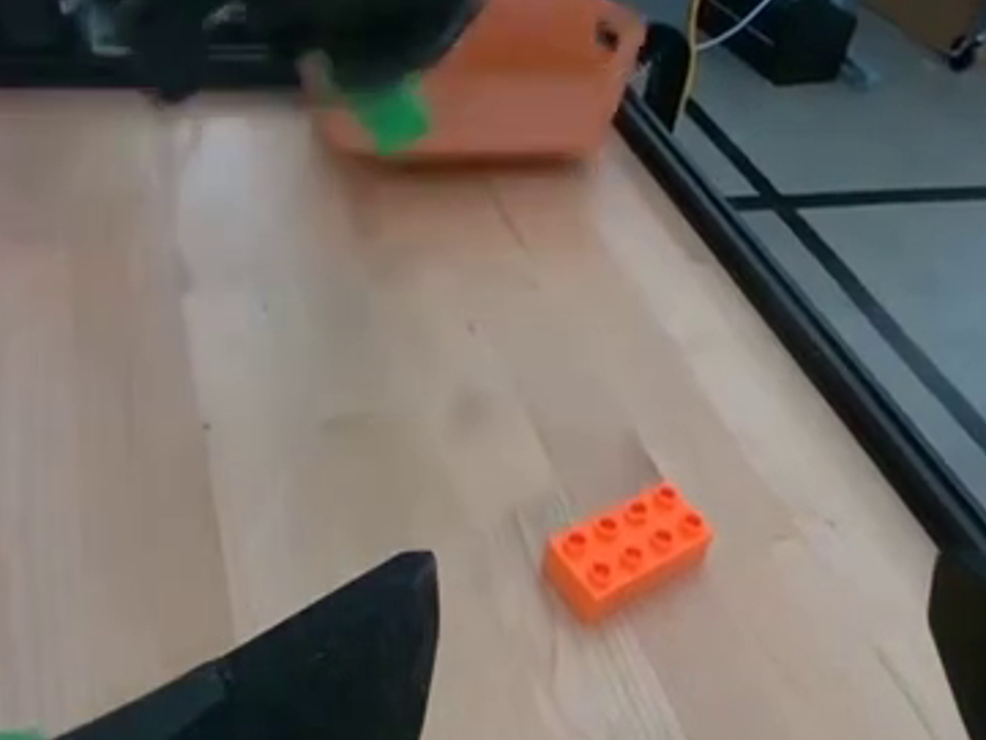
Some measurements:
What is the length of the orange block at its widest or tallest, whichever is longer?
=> I make the orange block about 6.5 centimetres.
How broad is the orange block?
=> Just about 3.4 centimetres.
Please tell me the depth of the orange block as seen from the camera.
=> Its depth is about 34.7 centimetres.
